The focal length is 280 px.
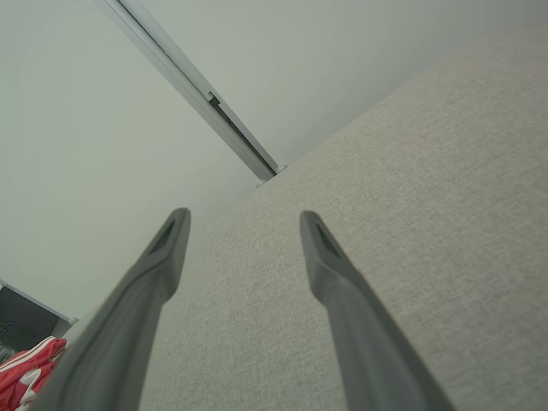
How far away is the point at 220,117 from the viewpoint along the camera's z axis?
67.4 centimetres

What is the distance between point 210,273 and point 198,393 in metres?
0.139

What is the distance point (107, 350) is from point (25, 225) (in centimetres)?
103.1

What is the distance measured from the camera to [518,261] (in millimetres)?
166

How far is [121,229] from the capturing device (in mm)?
823

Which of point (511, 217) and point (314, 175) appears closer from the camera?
point (511, 217)

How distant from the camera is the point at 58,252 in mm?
852

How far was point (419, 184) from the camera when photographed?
0.244 meters

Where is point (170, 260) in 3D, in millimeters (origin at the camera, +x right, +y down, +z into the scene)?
(-30, 16, 80)

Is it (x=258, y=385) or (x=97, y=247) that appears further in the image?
(x=97, y=247)

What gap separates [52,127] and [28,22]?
9.06 inches

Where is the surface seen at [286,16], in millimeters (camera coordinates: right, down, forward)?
(25, -388, 566)

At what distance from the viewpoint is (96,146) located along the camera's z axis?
0.678 metres

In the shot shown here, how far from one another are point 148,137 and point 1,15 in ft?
1.254

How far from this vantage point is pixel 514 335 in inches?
5.75

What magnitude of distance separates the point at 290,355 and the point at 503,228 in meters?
0.163

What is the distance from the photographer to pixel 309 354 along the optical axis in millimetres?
199

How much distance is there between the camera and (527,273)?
159 mm

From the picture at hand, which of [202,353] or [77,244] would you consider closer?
[202,353]

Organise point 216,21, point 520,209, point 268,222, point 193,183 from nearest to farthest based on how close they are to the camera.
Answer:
1. point 520,209
2. point 268,222
3. point 216,21
4. point 193,183

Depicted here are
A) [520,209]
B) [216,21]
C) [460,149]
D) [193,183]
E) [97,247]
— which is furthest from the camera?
[97,247]

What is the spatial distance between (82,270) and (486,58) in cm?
113.6

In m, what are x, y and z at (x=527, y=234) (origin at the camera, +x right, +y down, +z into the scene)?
(0.149, 0.017, 0.172)
